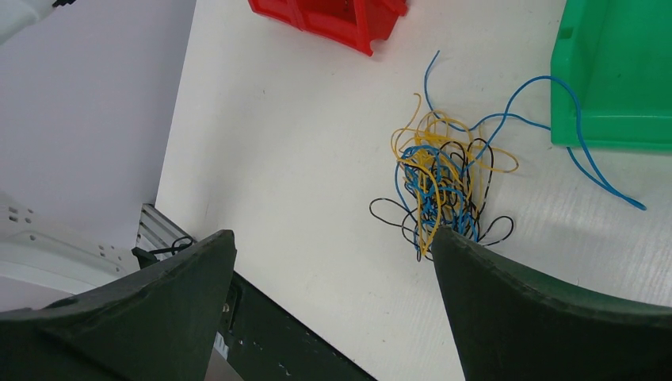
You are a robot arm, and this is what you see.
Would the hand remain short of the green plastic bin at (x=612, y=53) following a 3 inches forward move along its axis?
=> Yep
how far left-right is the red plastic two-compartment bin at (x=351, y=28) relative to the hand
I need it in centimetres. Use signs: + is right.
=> 1.6
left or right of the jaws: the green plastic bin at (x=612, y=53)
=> right
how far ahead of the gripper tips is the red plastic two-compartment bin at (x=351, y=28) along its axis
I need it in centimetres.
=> 27.4
